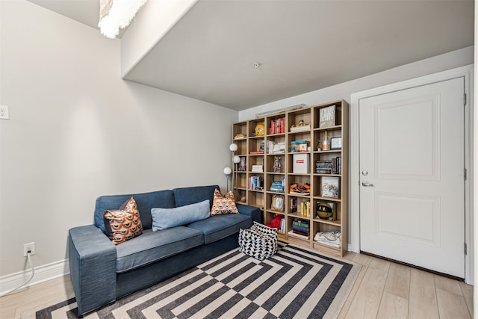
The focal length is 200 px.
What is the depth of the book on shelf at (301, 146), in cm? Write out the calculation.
Endpoints: (290, 146), (309, 146)
Real span ~ 29.7 cm
Span in pixels = 309 - 290 = 19 px
Distance = focal length * real span / span in pixels = 200 * 29.7 / 19 = 312.6 cm
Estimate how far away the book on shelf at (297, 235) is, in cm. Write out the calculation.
Endpoints: (287, 233), (309, 236)
Real span ~ 31.8 cm
Span in pixels = sqrt((309 - 287)**2 + (236 - 233)**2) = 22 px
Distance = focal length * real span / span in pixels = 200 * 31.8 / 22 = 289.1 cm
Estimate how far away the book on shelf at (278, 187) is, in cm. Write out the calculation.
Endpoints: (270, 186), (284, 186)
Real span ~ 23.9 cm
Span in pixels = 284 - 270 = 14 px
Distance = focal length * real span / span in pixels = 200 * 23.9 / 14 = 341.4 cm
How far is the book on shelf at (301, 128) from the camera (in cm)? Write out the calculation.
Endpoints: (290, 129), (310, 127)
Real span ~ 30.5 cm
Span in pixels = sqrt((310 - 290)**2 + (129 - 127)**2) = 20 px
Distance = focal length * real span / span in pixels = 200 * 30.5 / 20 = 305.0 cm
